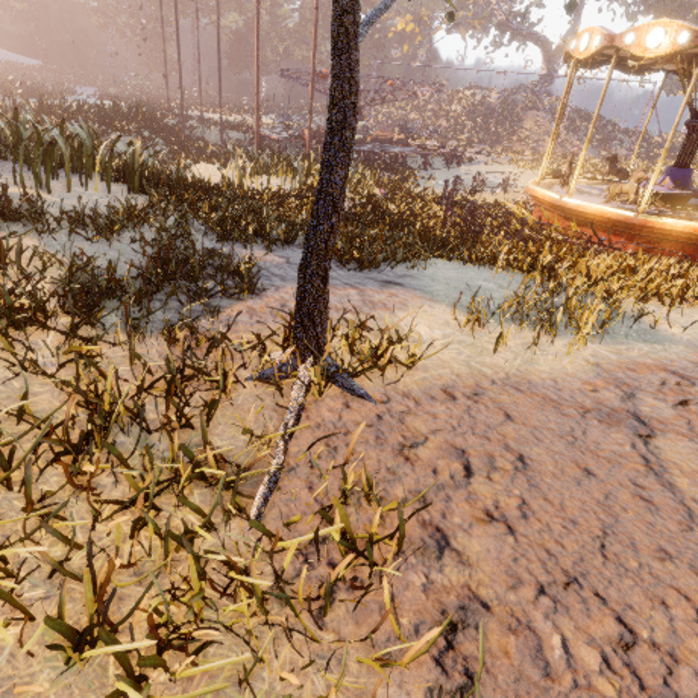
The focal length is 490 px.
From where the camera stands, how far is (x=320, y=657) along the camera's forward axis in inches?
74.9

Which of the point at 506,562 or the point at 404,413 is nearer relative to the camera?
the point at 506,562

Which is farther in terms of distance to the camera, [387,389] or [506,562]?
[387,389]

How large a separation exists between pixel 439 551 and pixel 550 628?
614 millimetres

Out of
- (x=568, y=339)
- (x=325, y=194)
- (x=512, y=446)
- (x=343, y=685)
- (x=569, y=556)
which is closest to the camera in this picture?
(x=343, y=685)

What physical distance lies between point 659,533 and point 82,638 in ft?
10.3

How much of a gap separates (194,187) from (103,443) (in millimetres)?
8883

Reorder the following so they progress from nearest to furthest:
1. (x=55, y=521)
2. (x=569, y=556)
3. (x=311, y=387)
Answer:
(x=55, y=521) < (x=569, y=556) < (x=311, y=387)

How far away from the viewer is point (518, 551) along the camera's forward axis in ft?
8.72

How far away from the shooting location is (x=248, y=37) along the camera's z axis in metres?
65.4

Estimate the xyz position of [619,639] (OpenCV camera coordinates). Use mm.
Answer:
(1279, 1383, 2246)

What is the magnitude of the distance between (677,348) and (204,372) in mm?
5097

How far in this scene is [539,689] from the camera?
196 centimetres

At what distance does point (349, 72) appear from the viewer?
10.0 feet

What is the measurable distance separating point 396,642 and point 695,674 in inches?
53.8

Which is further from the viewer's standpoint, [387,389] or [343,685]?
[387,389]

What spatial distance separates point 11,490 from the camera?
2.30 meters

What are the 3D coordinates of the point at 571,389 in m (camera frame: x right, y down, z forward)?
(1.99, 0.39, 4.48)

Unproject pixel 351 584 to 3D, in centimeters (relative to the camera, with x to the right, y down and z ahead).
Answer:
(1, 109, 214)

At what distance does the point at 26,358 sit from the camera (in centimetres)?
320

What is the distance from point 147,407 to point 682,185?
1662 cm

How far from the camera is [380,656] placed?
1.96 meters

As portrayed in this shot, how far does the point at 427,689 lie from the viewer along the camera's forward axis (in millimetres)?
1871
